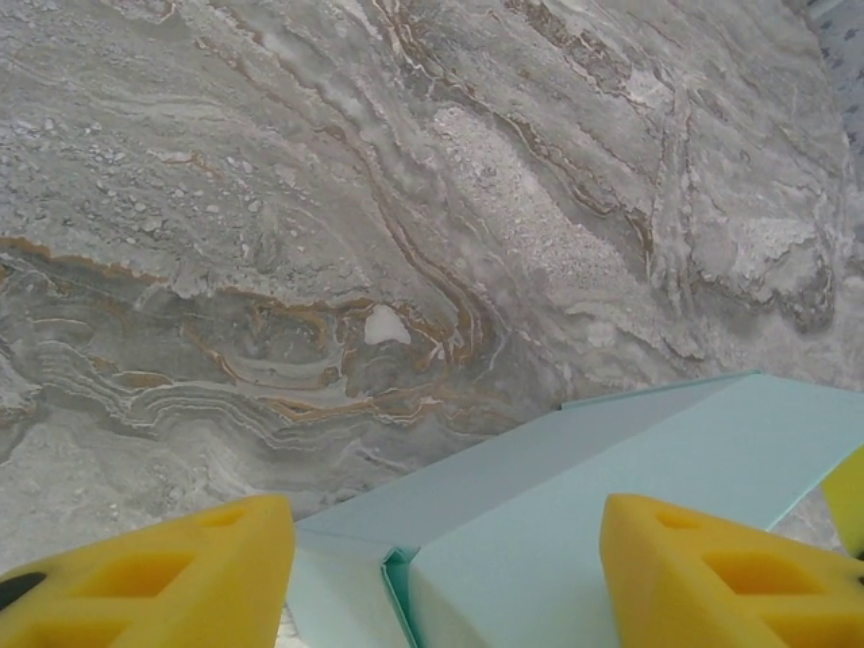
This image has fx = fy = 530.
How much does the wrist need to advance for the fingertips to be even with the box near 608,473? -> 32 mm.
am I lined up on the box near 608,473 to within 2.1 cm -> Nope.
